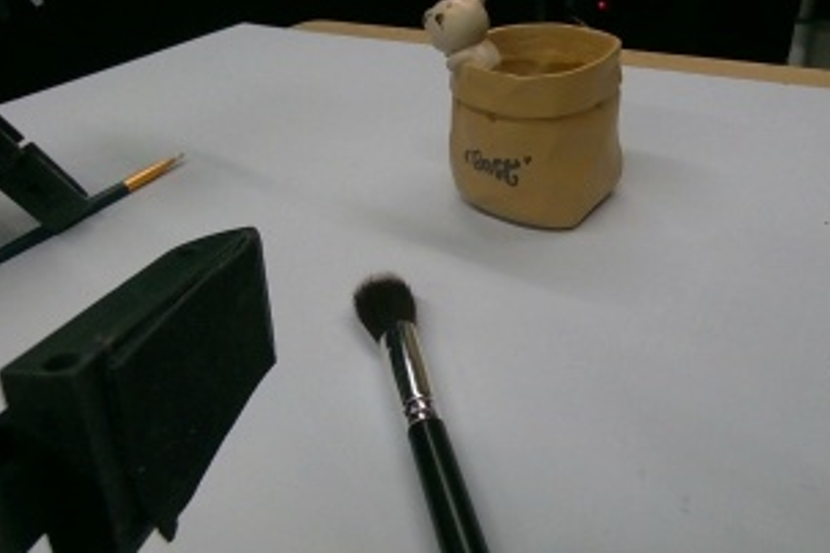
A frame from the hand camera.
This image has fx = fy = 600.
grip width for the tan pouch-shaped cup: 3 inches
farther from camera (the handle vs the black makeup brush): the black makeup brush
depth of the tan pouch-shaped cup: 10 inches
